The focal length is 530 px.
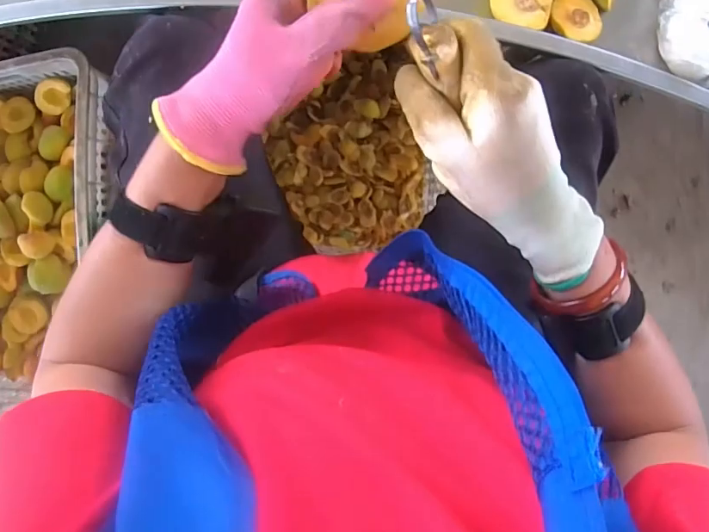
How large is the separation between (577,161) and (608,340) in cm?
22.4

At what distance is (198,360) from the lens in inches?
12.55

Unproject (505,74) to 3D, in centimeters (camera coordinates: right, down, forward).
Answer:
(7.6, -10.0, 25.0)

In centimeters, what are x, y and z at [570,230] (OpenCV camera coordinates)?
(12.1, -2.2, 28.0)

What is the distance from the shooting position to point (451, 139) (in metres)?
0.27

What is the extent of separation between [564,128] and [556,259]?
23.2 centimetres

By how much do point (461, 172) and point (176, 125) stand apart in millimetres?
158

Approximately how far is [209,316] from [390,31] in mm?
209

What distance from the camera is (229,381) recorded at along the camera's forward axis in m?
0.26

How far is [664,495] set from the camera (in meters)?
0.24

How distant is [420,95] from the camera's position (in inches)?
10.61

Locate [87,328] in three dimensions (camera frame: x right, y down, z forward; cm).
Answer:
(-17.0, 3.6, 30.4)

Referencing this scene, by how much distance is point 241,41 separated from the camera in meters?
0.26

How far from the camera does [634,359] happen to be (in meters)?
0.30

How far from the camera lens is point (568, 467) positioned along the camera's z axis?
0.18 m

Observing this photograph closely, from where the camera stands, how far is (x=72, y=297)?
305mm

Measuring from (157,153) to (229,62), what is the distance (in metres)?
0.07
